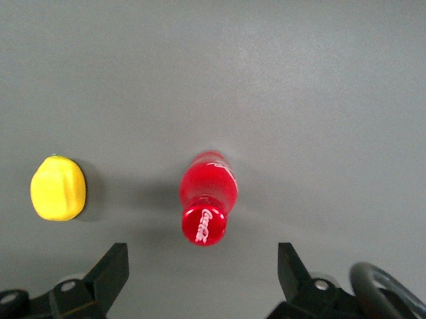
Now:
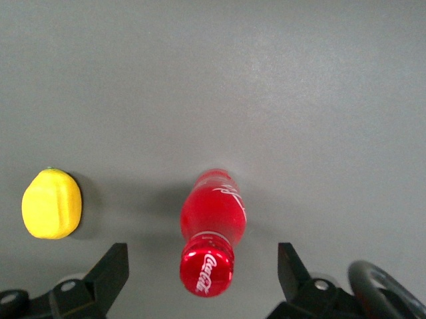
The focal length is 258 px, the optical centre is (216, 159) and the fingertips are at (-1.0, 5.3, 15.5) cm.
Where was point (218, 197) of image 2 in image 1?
[212, 169]
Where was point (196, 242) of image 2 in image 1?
[194, 201]
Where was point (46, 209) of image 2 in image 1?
[53, 193]
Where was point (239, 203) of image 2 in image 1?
[231, 175]
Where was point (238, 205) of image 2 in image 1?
[230, 177]
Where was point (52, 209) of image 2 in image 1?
[60, 192]
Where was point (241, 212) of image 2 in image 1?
[232, 182]
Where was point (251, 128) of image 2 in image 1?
[241, 112]
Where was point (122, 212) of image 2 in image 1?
[123, 196]
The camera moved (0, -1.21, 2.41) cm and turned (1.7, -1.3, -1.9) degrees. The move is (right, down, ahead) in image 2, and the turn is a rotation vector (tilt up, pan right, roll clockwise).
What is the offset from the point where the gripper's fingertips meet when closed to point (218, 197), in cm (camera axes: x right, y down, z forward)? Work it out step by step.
Match in image 1: (212, 169)
Lens distortion: small
Without the rotation = (212, 169) rotated by (-1.7, 1.3, 1.9) degrees = (217, 177)
Disparity in y = 177 - 197 = -20 px
Pixels from centre = 177 - 159 = 18 px
Depth = (focal length * move down - pixels from centre * move ahead) / disparity = (258 * (-1.21) - 18 * 2.41) / (-20) = (-312.18 - 43.38) / (-20) = -355.56 / (-20) = 17.8 cm
Right of the camera = (x - centre x) * depth / focal length = (218 - 216) * 17.8 / 258 = 0.1 cm
Down from the camera = (y - centre y) * depth / focal length = (197 - 159) * 17.8 / 258 = 2.6 cm
From the fingertips = (right, down, depth) - fingertips = (0.1, 2.6, 17.8) - (-1.0, 5.3, 15.5) = (1.1, -2.7, 2.3) cm
Between the fingers? no
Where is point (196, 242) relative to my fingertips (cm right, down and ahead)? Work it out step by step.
Match in image 1: (194, 201)
Lens distortion: small
Without the rotation = (194, 201) rotated by (-1.7, 1.3, 1.9) degrees = (198, 208)
Disparity in y = 208 - 242 = -34 px
Pixels from centre = 208 - 159 = 49 px
Depth = (focal length * move down - pixels from centre * move ahead) / disparity = (258 * (-1.21) - 49 * 2.41) / (-34) = (-312.18 - 118.09) / (-34) = -430.27 / (-34) = 12.7 cm
Right of the camera = (x - centre x) * depth / focal length = (196 - 216) * 12.7 / 258 = -1.0 cm
Down from the camera = (y - centre y) * depth / focal length = (242 - 159) * 12.7 / 258 = 4.1 cm
From the fingertips = (right, down, depth) - fingertips = (-1.0, 4.1, 12.7) - (-1.0, 5.3, 15.5) = (0.0, -1.2, -2.8) cm
Between the fingers? maybe
